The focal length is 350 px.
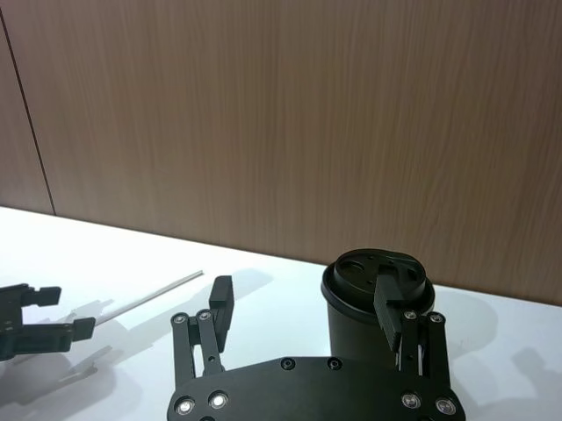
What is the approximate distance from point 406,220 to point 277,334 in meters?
0.211

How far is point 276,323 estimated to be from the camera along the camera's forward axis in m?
0.378

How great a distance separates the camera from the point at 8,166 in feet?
2.048

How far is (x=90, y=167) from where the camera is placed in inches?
22.15

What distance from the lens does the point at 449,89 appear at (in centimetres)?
36.2

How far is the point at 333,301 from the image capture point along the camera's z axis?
10.56 inches

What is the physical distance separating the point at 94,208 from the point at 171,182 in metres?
0.179

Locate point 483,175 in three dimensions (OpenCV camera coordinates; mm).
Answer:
(225, -39, 383)

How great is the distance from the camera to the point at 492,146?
36.9cm

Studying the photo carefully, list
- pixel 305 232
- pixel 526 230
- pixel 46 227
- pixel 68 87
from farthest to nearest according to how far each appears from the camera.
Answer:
1. pixel 46 227
2. pixel 68 87
3. pixel 305 232
4. pixel 526 230

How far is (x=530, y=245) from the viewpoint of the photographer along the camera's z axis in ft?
1.295

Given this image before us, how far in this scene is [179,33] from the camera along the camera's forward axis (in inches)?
16.92

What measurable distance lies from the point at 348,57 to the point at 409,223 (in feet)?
0.693

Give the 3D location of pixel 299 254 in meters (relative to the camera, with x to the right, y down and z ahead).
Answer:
(0.025, 0.064, 0.501)

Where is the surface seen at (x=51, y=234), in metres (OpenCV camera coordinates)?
(-0.385, 0.040, 0.569)

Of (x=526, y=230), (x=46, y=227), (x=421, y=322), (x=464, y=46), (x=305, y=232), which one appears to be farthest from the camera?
(x=46, y=227)

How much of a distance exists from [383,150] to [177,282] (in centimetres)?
30.5

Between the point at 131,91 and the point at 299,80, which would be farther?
the point at 131,91

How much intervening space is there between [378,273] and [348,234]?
0.187 m

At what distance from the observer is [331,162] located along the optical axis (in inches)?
17.07

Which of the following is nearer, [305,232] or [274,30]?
[274,30]

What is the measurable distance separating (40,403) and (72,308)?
0.131 metres

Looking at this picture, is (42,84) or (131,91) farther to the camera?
(42,84)
